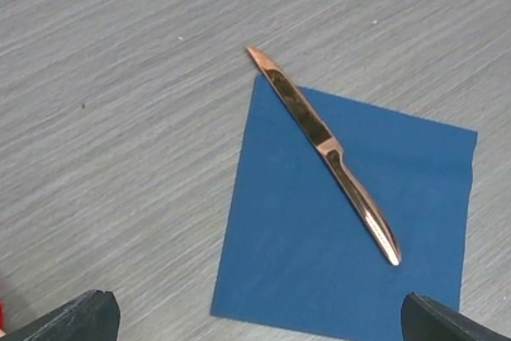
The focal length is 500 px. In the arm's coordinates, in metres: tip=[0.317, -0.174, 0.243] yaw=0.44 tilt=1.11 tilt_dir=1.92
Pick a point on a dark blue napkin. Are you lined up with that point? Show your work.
Dark blue napkin: pixel (303, 269)
Spot straight below the gripper: (209, 335)
Offset right in the image ~ 0.072 m
Offset up in the image ~ 0.050 m
Image right, in the arm's axes = (cos(yaw), sin(yaw)) = (cos(0.44), sin(0.44)) = (0.905, 0.426)
Image up, in the arm's axes = (-sin(yaw), cos(yaw)) = (-0.426, 0.905)
Move = offset right * image right + offset up * image up = 0.072 * (0.905, 0.426) + 0.050 * (-0.426, 0.905) = (0.044, 0.076) m
Target = tip + move = (0.317, -0.174) + (0.044, 0.076) = (0.361, -0.098) m
Length of the move = sqrt(0.044**2 + 0.076**2) = 0.088 m
Lined up (within 0.02 m)? 0.088 >= 0.02, so no
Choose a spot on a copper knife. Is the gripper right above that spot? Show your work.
Copper knife: pixel (326, 145)
Spot straight below the gripper: (209, 335)
Offset right in the image ~ 0.092 m
Offset up in the image ~ 0.153 m
Image right, in the arm's axes = (cos(yaw), sin(yaw)) = (cos(0.44), sin(0.44)) = (0.905, 0.426)
Image up, in the arm's axes = (-sin(yaw), cos(yaw)) = (-0.426, 0.905)
Move = offset right * image right + offset up * image up = 0.092 * (0.905, 0.426) + 0.153 * (-0.426, 0.905) = (0.018, 0.178) m
Target = tip + move = (0.317, -0.174) + (0.018, 0.178) = (0.335, 0.004) m
Length of the move = sqrt(0.018**2 + 0.178**2) = 0.179 m
Lined up (within 0.02 m)? 0.179 >= 0.02, so no
